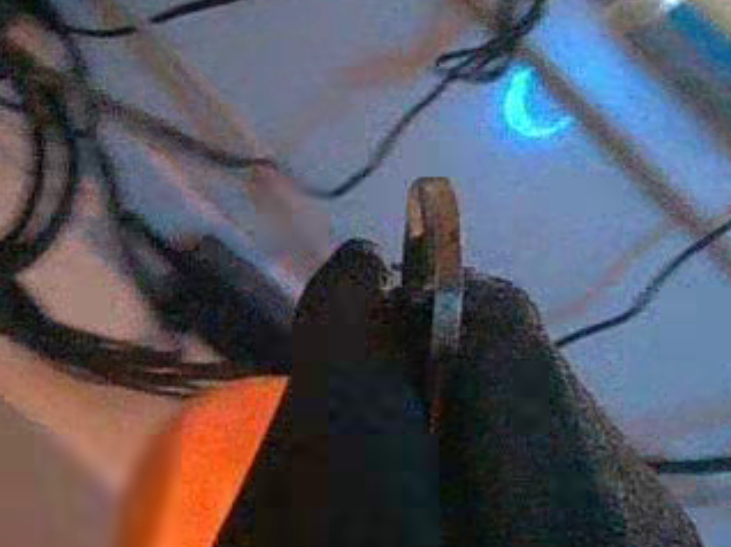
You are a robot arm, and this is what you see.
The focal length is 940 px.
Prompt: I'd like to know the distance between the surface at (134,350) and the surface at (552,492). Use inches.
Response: ~11 inches

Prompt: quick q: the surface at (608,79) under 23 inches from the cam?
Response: yes

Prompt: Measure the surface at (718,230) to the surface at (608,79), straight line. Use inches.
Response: ~4 inches

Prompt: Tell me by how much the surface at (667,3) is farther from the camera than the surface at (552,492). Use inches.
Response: ~13 inches

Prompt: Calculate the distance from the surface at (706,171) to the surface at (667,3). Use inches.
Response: ~3 inches

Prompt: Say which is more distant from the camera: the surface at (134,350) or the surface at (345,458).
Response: the surface at (134,350)

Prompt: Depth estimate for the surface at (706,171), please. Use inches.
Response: ~17 inches

